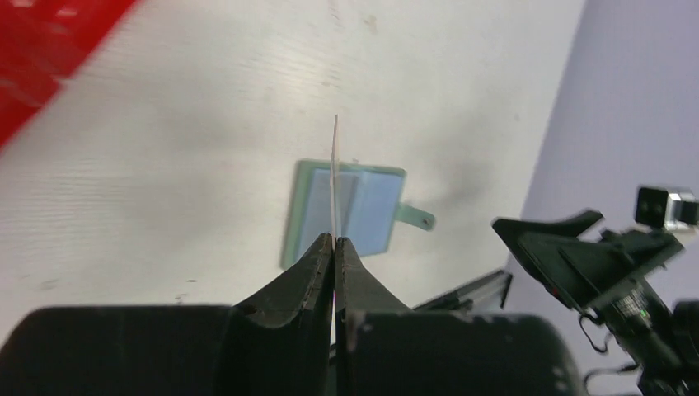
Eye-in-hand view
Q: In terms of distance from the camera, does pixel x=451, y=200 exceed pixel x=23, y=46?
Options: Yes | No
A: Yes
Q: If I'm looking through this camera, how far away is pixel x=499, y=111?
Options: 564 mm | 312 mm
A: 564 mm
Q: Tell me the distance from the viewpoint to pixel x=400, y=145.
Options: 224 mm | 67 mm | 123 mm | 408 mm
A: 408 mm
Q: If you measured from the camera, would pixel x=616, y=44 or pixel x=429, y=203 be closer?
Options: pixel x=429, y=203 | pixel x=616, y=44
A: pixel x=429, y=203
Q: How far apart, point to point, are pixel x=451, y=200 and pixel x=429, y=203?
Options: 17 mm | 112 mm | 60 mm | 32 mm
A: 60 mm
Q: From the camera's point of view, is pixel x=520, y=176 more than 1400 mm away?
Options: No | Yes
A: No
